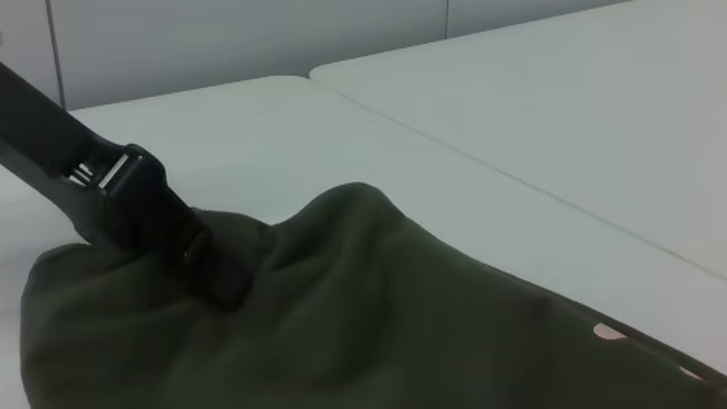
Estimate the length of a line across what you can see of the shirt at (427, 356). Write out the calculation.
Real size ≈ 28.0 cm
Endpoints: (21, 356), (665, 356)
Size in pixels = 665 - 21 = 644 px
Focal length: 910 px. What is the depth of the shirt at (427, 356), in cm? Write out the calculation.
Depth = focal length × real size / size in pixels = 910 × 28.0 / 644 = 39.6 cm
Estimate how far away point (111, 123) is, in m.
0.725
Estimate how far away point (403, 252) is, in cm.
48.7
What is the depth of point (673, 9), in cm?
98.3
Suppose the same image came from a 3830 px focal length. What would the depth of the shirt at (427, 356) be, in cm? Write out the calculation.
Depth = focal length × real size / size in pixels = 3830 × 28.0 / 644 = 166.5 cm
